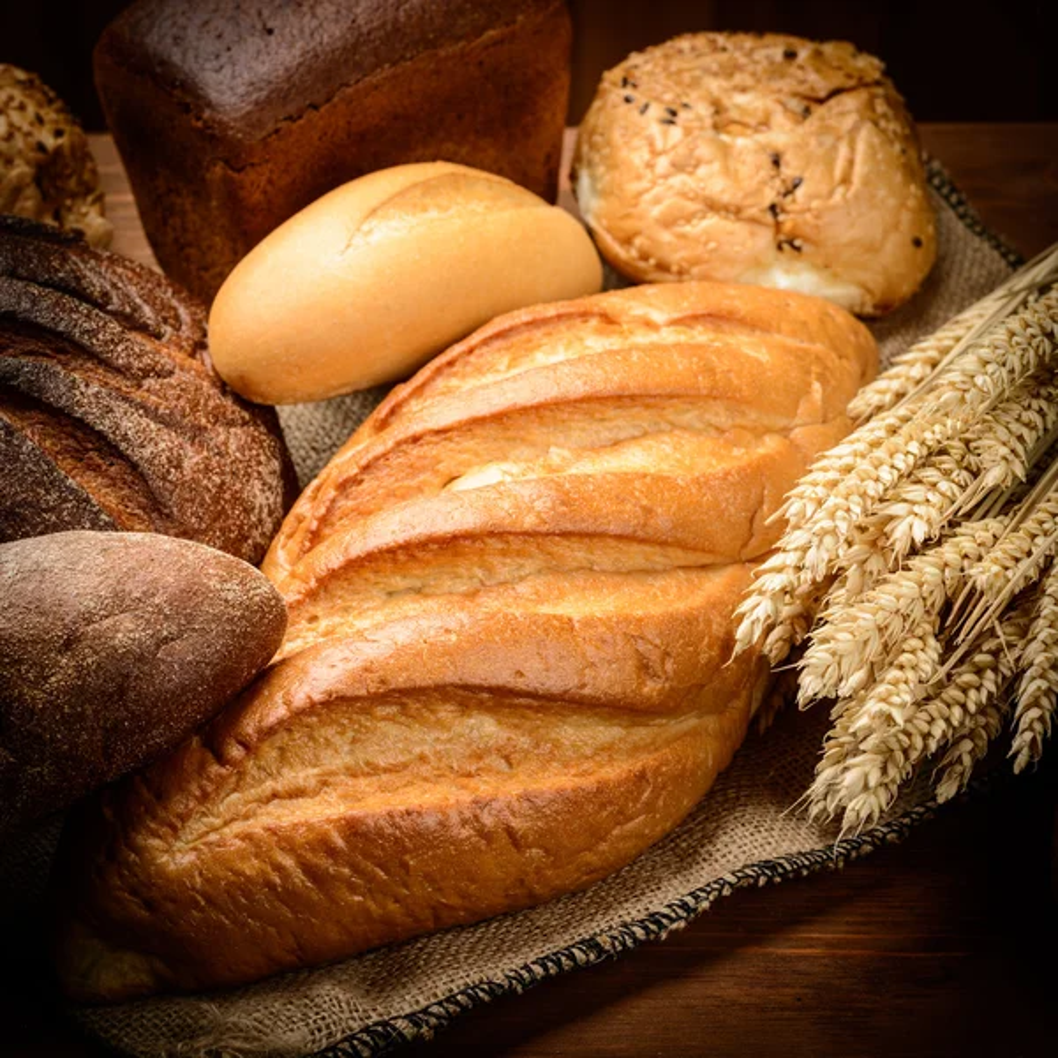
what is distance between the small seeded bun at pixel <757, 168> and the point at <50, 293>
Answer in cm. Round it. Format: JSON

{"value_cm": 23}

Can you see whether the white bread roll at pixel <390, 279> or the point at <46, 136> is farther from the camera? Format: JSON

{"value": "point at <46, 136>"}

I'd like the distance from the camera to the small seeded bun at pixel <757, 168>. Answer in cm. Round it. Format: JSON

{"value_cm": 58}

